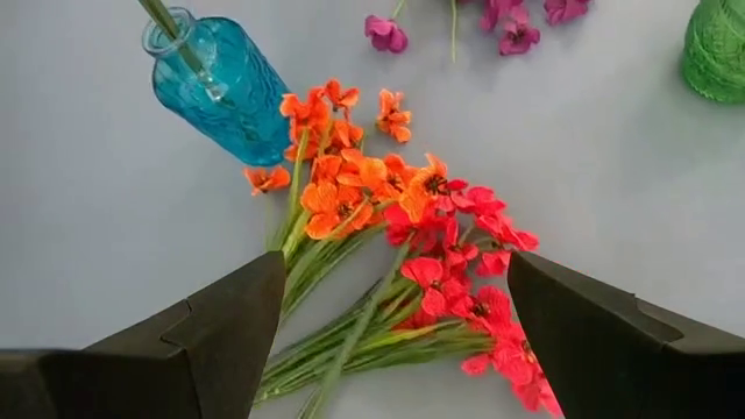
Q: Lateral shift needed to align the end effector with the blue vase at pixel (218,85)?
A) right by 9.4 centimetres
B) left by 9.4 centimetres
A: B
Q: Lateral shift needed to align the end effector with the stem at pixel (317,402)?
A) right by 4.1 centimetres
B) left by 4.1 centimetres
A: B
Q: distance gripper fingertips→the magenta blossom at pixel (384,33)?
A) 20.8 centimetres
B) 14.5 centimetres
A: A
Q: Forward gap along the gripper's axis between gripper tips and the blue vase at pixel (218,85)?
A) 11.8 centimetres
B) 46.0 centimetres
C) 23.3 centimetres
D) 90.7 centimetres
A: A
Q: The stem at pixel (317,402): how far in front of the fingers, along the direction the hand points?
A) 6.3 centimetres
B) 12.3 centimetres
A: A
